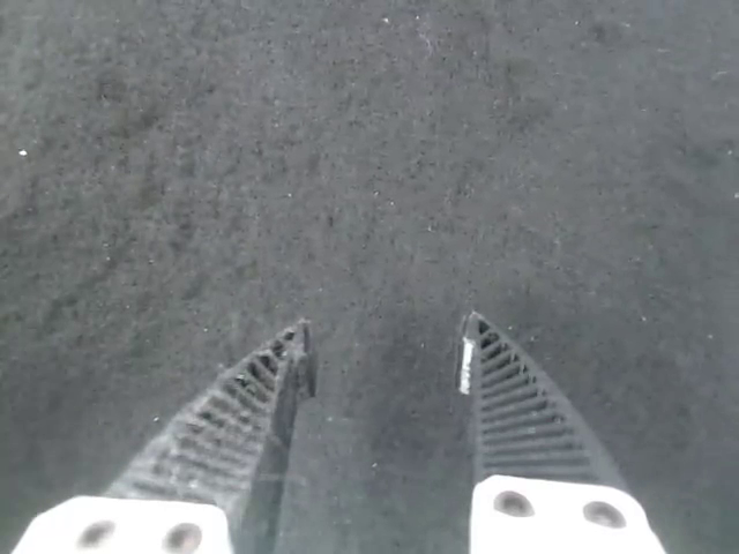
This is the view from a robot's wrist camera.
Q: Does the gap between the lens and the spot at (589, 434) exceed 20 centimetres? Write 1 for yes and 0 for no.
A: 0
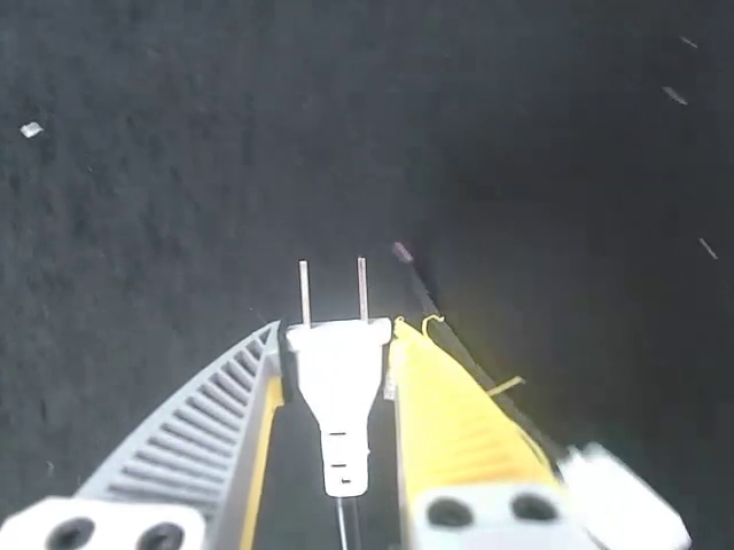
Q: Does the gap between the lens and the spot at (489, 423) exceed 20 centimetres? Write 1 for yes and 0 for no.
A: 0
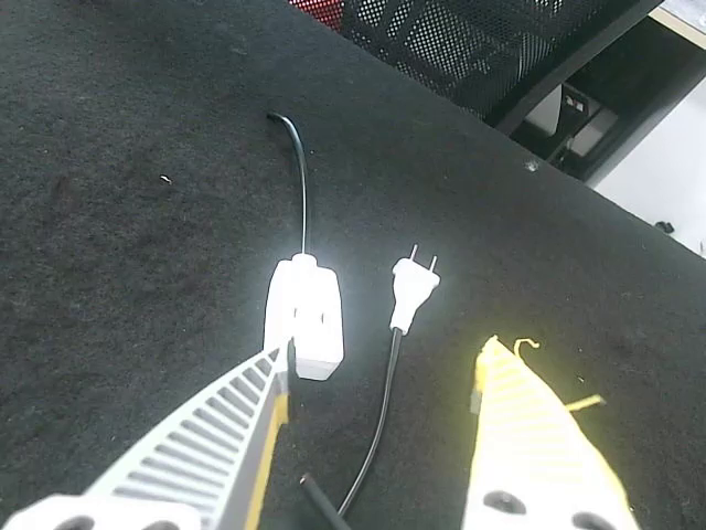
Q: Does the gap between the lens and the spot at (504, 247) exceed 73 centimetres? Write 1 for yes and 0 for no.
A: 0
